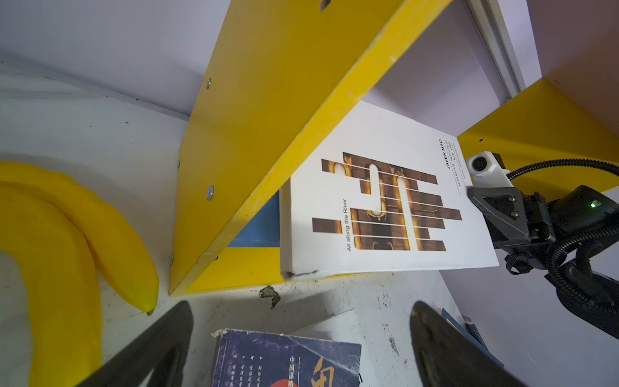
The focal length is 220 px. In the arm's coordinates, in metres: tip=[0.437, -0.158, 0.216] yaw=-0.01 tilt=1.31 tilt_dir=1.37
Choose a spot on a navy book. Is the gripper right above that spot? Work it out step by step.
Navy book: pixel (259, 359)
Where the gripper would land: (186, 371)
Error right in the picture ~ 0.048 m
Error up in the picture ~ 0.006 m
Picture right, in the arm's axes = (cos(yaw), sin(yaw)) = (cos(-0.01), sin(-0.01)) = (1.000, -0.010)
Picture up, in the arm's axes = (-sin(yaw), cos(yaw)) = (0.010, 1.000)
Move = error right * picture right + error up * picture up = 0.048 * (1.000, -0.010) + 0.006 * (0.010, 1.000) = (0.048, 0.006) m
Target = tip + move = (0.437, -0.158) + (0.048, 0.006) = (0.485, -0.152) m
Length of the move = sqrt(0.048**2 + 0.006**2) = 0.048 m
Lined up (within 0.02 m)? 0.048 >= 0.02, so no
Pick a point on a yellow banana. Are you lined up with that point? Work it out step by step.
Yellow banana: pixel (123, 260)
Where the gripper would land: (186, 371)
Error right in the picture ~ -0.087 m
Error up in the picture ~ 0.056 m
Picture right, in the arm's axes = (cos(yaw), sin(yaw)) = (cos(-0.01), sin(-0.01)) = (1.000, -0.010)
Picture up, in the arm's axes = (-sin(yaw), cos(yaw)) = (0.010, 1.000)
Move = error right * picture right + error up * picture up = -0.087 * (1.000, -0.010) + 0.056 * (0.010, 1.000) = (-0.086, 0.057) m
Target = tip + move = (0.437, -0.158) + (-0.086, 0.057) = (0.351, -0.101) m
Length of the move = sqrt((-0.086)**2 + 0.057**2) = 0.103 m
Lined up (within 0.02 m)? 0.103 >= 0.02, so no
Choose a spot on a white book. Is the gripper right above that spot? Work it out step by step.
White book: pixel (349, 229)
Where the gripper would land: (186, 371)
Error right in the picture ~ 0.044 m
Error up in the picture ~ 0.063 m
Picture right, in the arm's axes = (cos(yaw), sin(yaw)) = (cos(-0.01), sin(-0.01)) = (1.000, -0.010)
Picture up, in the arm's axes = (-sin(yaw), cos(yaw)) = (0.010, 1.000)
Move = error right * picture right + error up * picture up = 0.044 * (1.000, -0.010) + 0.063 * (0.010, 1.000) = (0.045, 0.063) m
Target = tip + move = (0.437, -0.158) + (0.045, 0.063) = (0.482, -0.095) m
Length of the move = sqrt(0.045**2 + 0.063**2) = 0.077 m
Lined up (within 0.02 m)? 0.077 >= 0.02, so no
